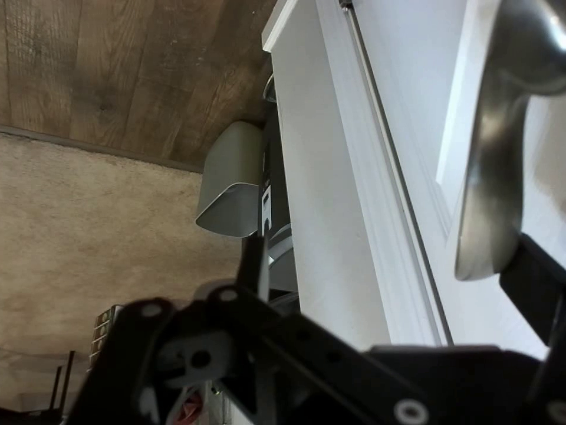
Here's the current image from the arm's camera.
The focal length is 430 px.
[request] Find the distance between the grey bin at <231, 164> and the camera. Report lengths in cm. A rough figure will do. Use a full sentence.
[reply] The estimated depth of the grey bin at <231, 164> from the camera is 124 centimeters.
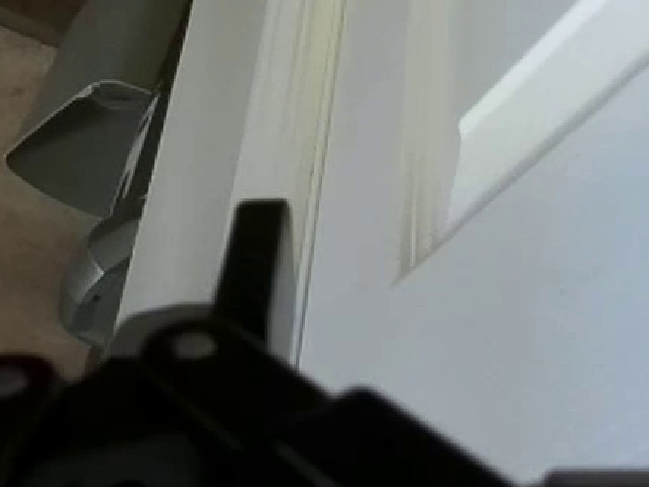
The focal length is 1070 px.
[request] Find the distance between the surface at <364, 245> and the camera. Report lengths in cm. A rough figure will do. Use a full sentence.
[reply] The estimated depth of the surface at <364, 245> from the camera is 43 centimeters.
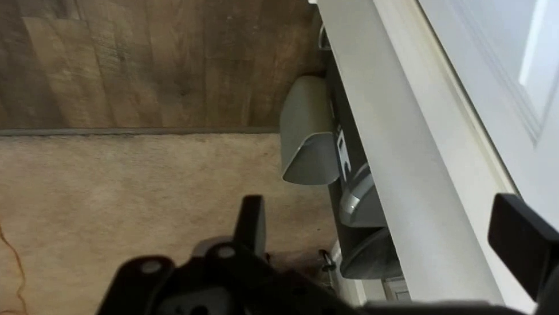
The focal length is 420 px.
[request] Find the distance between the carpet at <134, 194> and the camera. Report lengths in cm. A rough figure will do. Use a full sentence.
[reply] The estimated depth of the carpet at <134, 194> from the camera is 183 centimeters.
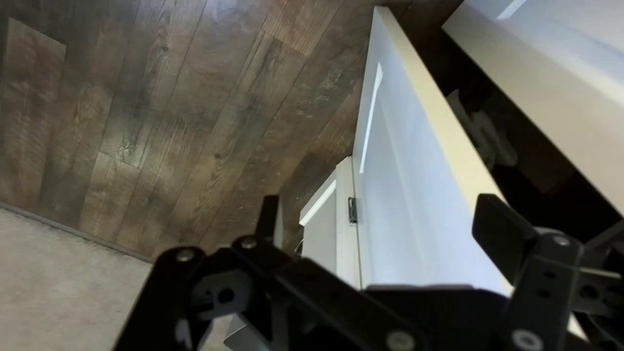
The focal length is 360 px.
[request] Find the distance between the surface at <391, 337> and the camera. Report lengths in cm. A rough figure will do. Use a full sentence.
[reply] The estimated depth of the surface at <391, 337> from the camera is 7 centimeters.
